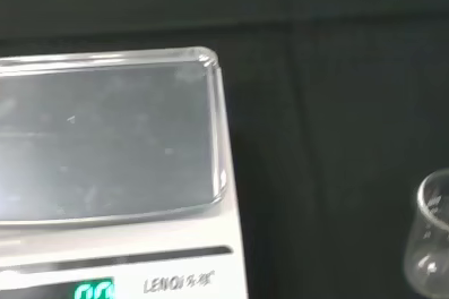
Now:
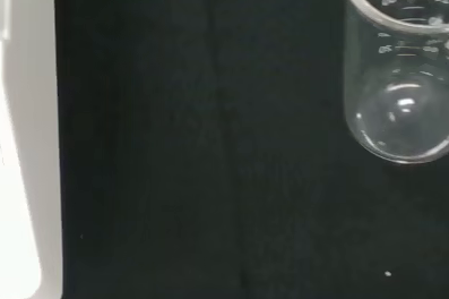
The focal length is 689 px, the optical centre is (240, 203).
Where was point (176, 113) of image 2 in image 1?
[306, 260]
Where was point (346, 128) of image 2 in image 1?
[404, 276]
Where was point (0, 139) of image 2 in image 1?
[234, 266]
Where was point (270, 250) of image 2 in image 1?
out of view
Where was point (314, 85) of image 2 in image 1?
[384, 251]
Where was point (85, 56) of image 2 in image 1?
[249, 223]
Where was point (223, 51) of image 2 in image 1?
[330, 228]
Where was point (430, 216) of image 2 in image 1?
out of view
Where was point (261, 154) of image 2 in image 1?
[356, 287]
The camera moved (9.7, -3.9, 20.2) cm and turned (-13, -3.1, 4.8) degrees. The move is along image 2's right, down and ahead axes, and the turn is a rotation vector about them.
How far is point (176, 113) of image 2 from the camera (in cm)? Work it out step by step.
In image 1: (306, 260)
Lens distortion: small
Without the rotation = (306, 260) rotated by (13, 3.1, -4.8) degrees = (343, 95)
Disparity in x = 343 - 176 = 167 px
Pixels from centre = 343 - 240 = 103 px
Depth = (focal length · move right - pixels from centre · move ahead) / disparity = (689 · 9.7 - 103 · 20.2) / 167 = (6683.3 - 2080.6) / 167 = 4602.7 / 167 = 27.6 cm
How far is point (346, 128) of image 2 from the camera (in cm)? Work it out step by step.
In image 1: (404, 276)
Lens distortion: small
Without the rotation = (404, 276) rotated by (13, 3.1, -4.8) degrees = (444, 103)
Disparity in x = 444 - 346 = 98 px
Pixels from centre = 444 - 240 = 204 px
Depth = (focal length · move right - pixels from centre · move ahead) / disparity = (689 · 9.7 - 204 · 20.2) / 98 = (6683.3 - 4120.8) / 98 = 2562.5 / 98 = 26.1 cm
